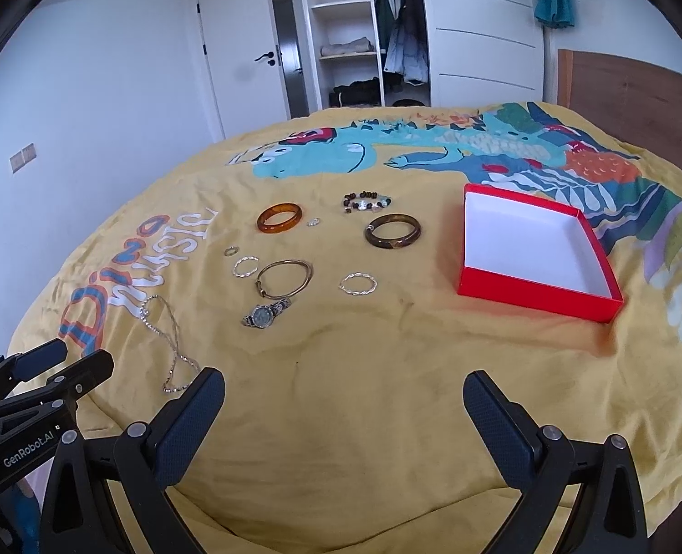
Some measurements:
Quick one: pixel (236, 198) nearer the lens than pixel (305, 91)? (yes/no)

Yes.

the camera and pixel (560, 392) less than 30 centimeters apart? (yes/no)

Yes.

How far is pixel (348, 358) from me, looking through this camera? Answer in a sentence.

From where the picture was taken, pixel (348, 358) is about 24.0 centimeters away.

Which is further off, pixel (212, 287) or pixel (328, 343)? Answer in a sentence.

Given pixel (212, 287) and pixel (328, 343), the farther one from the lens is pixel (212, 287).

